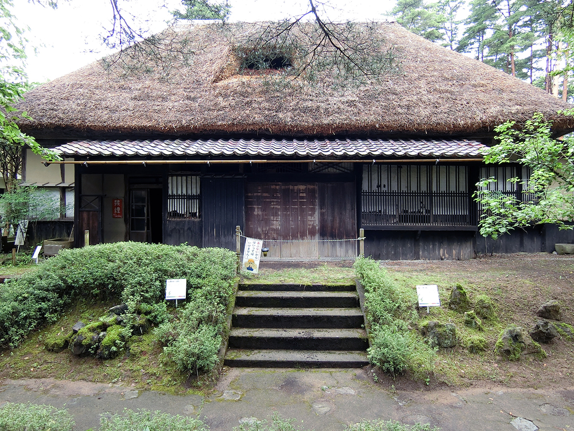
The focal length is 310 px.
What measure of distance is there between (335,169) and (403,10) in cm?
1720

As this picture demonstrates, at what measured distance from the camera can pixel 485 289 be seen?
5115 mm

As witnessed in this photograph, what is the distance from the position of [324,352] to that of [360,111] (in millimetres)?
6167

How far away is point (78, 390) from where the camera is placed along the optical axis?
11.4ft

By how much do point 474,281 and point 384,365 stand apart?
2.99 meters

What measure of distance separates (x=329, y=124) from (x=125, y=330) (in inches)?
245

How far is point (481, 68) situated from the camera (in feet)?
33.2

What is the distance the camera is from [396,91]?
870 cm

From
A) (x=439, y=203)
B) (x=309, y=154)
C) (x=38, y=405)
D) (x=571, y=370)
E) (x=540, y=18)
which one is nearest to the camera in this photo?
(x=38, y=405)

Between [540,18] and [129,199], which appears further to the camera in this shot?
[129,199]

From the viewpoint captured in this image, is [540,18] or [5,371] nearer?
[5,371]

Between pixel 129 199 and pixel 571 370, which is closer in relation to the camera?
pixel 571 370

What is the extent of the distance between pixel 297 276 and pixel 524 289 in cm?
374

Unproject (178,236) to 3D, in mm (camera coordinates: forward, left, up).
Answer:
(8012, 2762, -539)

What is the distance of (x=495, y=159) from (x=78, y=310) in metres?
7.34

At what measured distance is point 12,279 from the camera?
199 inches

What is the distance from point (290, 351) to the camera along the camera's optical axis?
416 centimetres

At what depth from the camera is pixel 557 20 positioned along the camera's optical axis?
169 inches

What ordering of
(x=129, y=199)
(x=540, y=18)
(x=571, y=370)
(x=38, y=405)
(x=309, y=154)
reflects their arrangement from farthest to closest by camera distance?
1. (x=129, y=199)
2. (x=309, y=154)
3. (x=540, y=18)
4. (x=571, y=370)
5. (x=38, y=405)

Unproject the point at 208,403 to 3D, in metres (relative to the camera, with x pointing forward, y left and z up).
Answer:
(3.22, 0.80, -1.91)

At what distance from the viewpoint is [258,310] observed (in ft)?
15.4

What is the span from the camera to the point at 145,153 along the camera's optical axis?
6.97m

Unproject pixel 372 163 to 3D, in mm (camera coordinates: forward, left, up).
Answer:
(7916, -2156, 1302)
